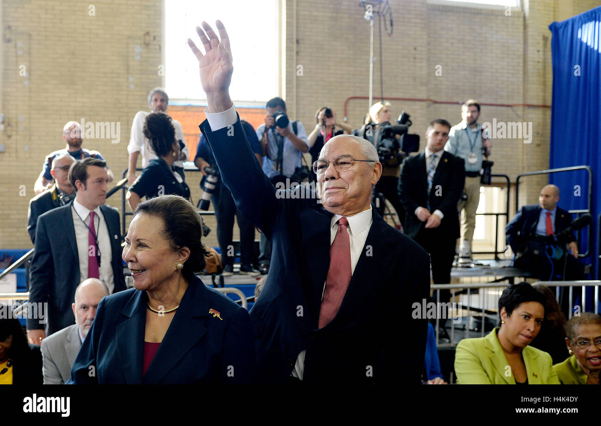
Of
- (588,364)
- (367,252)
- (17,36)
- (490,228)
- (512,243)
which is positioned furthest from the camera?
(490,228)

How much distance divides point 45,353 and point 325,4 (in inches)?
304

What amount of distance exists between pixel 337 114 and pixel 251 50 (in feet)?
5.54

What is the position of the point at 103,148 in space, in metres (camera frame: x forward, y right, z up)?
(8.54, -2.87, 0.94)

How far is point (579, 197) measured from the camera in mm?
9719

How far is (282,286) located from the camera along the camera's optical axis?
1.90m

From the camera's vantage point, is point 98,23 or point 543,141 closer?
point 98,23

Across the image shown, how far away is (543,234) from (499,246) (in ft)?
12.1

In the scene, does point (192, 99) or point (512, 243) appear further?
point (192, 99)

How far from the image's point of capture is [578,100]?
9.91m

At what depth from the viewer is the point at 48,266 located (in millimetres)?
3391

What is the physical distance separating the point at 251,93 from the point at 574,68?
218 inches

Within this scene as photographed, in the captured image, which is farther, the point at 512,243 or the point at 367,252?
the point at 512,243

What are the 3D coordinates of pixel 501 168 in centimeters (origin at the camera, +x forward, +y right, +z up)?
(1027, 353, 79)

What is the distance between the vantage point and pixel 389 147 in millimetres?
5492

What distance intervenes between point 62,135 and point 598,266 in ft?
24.3

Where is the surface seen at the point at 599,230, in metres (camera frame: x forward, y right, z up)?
(6.52, 3.33, -0.19)

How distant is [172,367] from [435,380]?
2081mm

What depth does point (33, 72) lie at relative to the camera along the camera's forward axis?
27.1ft

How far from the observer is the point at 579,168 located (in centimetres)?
725

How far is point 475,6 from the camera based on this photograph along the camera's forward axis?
10180 millimetres

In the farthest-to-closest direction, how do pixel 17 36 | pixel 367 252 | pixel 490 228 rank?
pixel 490 228 > pixel 17 36 > pixel 367 252

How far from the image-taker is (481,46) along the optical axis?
10203 mm
